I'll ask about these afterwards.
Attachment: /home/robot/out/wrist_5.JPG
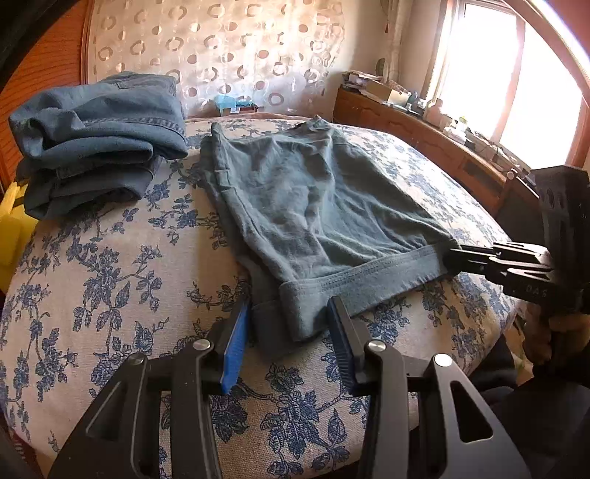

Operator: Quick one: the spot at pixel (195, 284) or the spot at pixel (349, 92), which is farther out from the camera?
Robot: The spot at pixel (349, 92), I'd say.
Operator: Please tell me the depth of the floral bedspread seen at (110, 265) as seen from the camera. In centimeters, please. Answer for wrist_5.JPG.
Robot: Close to 13.2 centimetres.
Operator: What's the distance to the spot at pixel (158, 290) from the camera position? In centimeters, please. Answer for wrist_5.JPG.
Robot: 13.0 centimetres.
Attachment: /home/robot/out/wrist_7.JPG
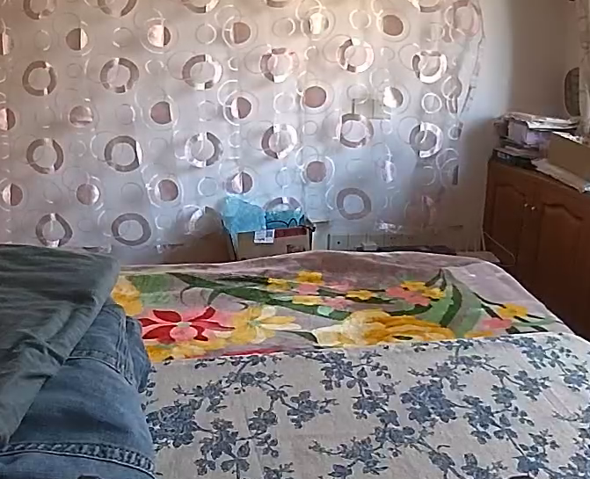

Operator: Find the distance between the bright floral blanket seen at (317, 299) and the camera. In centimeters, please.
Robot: I'd estimate 138.7 centimetres.
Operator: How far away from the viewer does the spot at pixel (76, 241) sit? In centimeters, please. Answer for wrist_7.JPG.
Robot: Depth: 221.8 centimetres.
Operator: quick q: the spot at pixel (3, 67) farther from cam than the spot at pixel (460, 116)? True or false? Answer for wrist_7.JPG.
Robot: false
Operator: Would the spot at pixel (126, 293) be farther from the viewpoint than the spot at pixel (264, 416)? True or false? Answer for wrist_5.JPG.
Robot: true
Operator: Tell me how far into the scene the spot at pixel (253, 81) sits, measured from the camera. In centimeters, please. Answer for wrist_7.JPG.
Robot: Approximately 222.1 centimetres.
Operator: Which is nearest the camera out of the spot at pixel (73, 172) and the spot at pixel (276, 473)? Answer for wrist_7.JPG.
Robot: The spot at pixel (276, 473) sits closer.
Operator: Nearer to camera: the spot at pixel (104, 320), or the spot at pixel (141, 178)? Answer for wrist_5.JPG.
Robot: The spot at pixel (104, 320) is closer.
